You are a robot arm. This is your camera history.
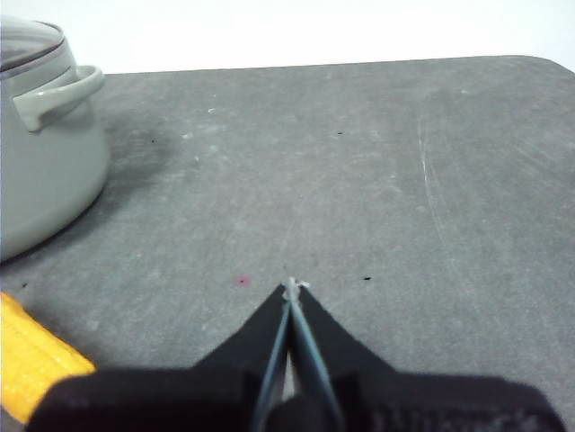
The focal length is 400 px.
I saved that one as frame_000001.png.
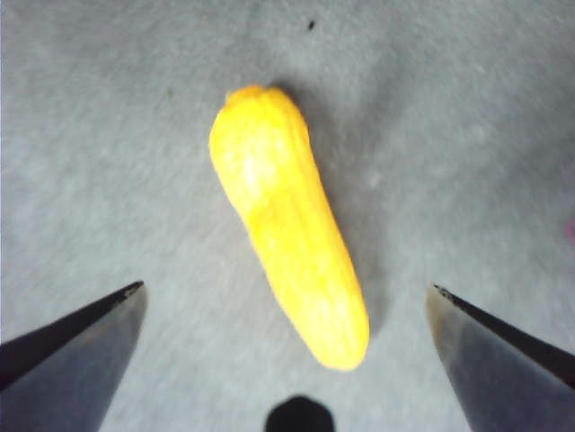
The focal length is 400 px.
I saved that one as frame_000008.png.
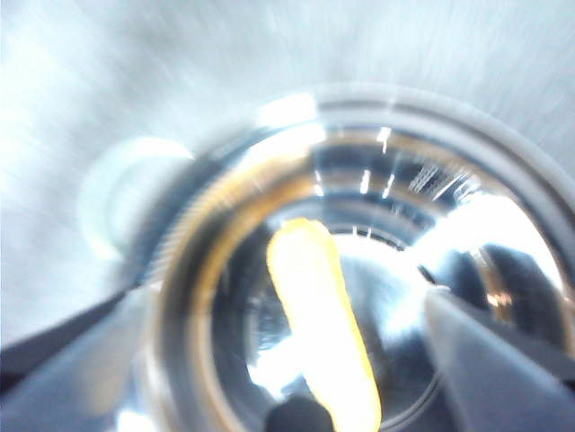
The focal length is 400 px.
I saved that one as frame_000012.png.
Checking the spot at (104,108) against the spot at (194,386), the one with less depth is the spot at (194,386).
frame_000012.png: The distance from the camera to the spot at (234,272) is 0.268 m.
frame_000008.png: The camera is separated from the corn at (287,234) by 0.173 m.
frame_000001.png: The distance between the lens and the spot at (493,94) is 0.555 m.
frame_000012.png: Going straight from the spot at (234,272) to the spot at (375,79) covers 0.207 m.
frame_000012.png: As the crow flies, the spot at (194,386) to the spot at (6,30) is 0.496 m.
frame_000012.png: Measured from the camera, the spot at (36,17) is 0.409 m away.
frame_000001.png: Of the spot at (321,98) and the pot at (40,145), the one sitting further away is the spot at (321,98).
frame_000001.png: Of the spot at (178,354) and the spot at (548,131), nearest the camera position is the spot at (178,354).
